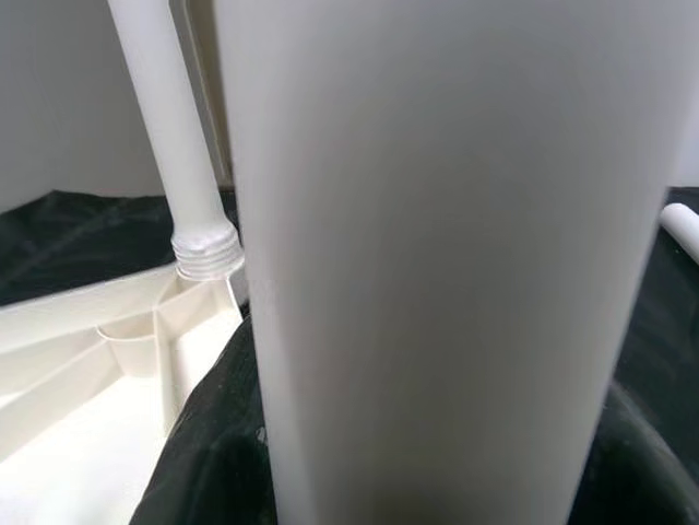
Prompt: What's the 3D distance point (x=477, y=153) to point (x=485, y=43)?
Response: 10 mm

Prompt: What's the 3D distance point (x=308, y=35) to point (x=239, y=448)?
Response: 49 mm

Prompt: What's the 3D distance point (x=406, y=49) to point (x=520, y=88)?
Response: 11 mm

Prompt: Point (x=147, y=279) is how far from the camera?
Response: 313 mm

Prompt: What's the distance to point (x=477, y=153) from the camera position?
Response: 44 mm

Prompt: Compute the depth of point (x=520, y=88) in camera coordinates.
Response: 42 mm

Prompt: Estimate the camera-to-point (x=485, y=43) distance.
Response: 40 mm

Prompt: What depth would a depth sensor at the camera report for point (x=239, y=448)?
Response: 56 mm

